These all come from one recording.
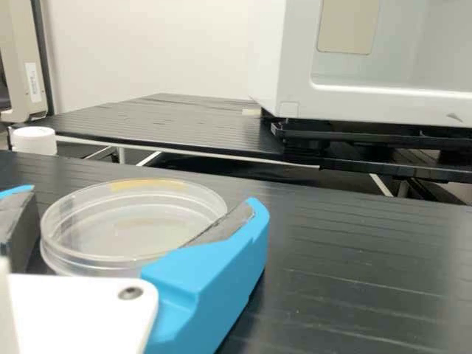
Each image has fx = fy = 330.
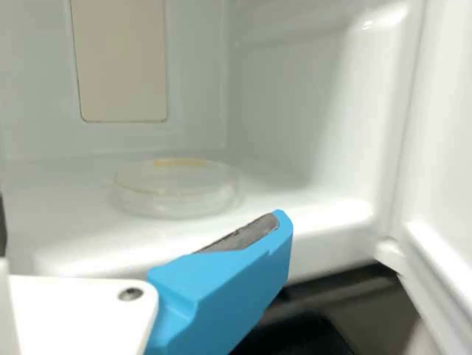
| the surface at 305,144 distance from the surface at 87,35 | 28 centimetres |
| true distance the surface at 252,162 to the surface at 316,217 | 16 centimetres |
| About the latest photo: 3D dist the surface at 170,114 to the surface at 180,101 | 2 centimetres |
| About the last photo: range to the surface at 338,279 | 23 centimetres |
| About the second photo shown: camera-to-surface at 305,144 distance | 30 centimetres |
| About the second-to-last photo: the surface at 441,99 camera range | 33 centimetres |
